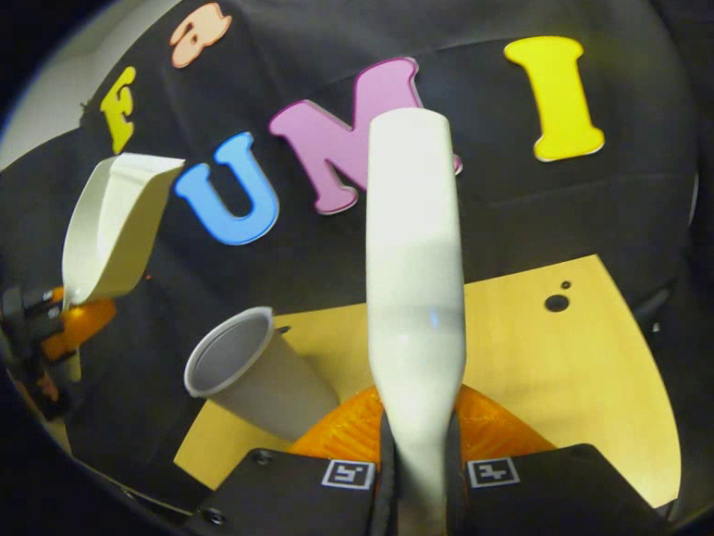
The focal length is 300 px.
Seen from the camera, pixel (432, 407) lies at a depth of 8.2 centimetres.
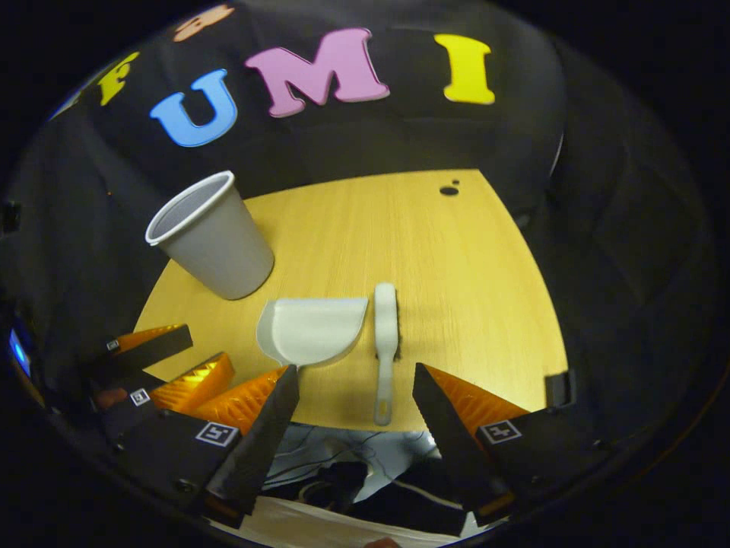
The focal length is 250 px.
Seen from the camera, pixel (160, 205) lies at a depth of 56.8 centimetres.
